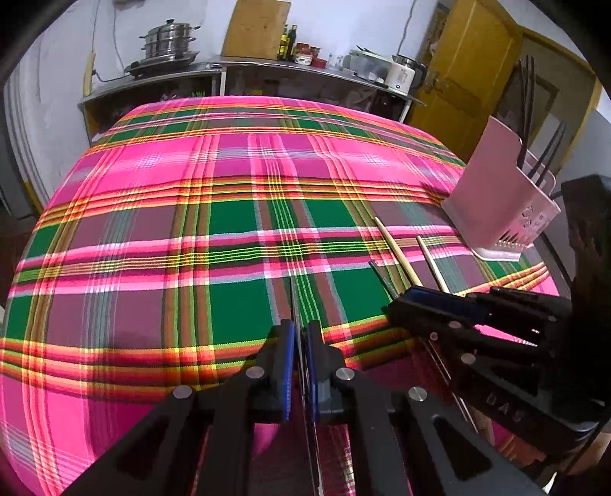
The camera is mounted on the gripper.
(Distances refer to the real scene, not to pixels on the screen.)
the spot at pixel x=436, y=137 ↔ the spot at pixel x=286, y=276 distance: 1812mm
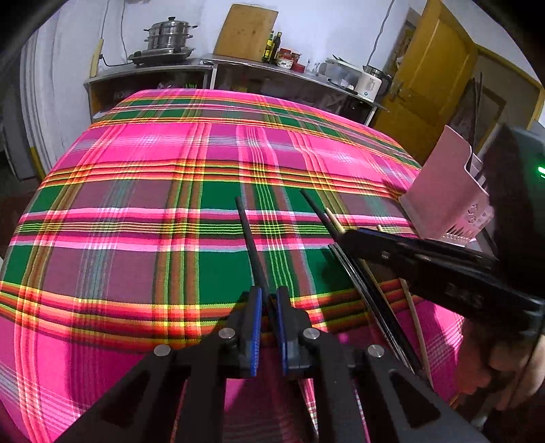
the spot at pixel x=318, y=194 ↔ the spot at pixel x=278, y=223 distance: 70mm
